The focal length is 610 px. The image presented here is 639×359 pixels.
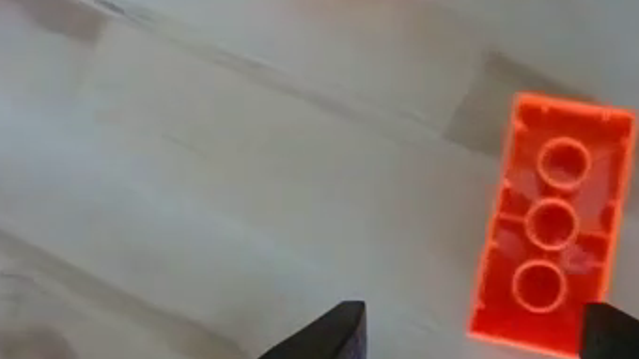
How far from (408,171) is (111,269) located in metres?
0.10

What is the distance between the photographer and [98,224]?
0.22m

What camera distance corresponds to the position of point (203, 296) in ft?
0.65

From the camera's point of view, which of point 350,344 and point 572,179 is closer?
point 350,344

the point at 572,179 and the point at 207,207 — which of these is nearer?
the point at 572,179

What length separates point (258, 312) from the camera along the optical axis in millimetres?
191

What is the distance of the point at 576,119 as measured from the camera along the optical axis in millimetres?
152

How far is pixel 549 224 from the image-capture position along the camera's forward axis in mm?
148

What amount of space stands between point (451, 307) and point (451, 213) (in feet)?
0.09

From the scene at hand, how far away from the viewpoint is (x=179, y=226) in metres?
0.21

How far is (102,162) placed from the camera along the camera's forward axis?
0.728ft

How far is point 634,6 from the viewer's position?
173 mm

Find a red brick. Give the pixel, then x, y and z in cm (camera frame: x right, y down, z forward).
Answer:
(555, 222), at (6.0, 1.1, 14.7)

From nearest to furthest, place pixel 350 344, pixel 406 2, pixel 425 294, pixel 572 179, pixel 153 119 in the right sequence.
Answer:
1. pixel 350 344
2. pixel 572 179
3. pixel 425 294
4. pixel 406 2
5. pixel 153 119

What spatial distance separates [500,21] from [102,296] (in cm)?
15.5

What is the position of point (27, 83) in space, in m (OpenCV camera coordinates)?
(-0.101, -0.033, 0.240)

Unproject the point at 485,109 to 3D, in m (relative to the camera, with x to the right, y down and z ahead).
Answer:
(0.051, -0.021, 0.182)

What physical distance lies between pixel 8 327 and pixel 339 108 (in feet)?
0.44
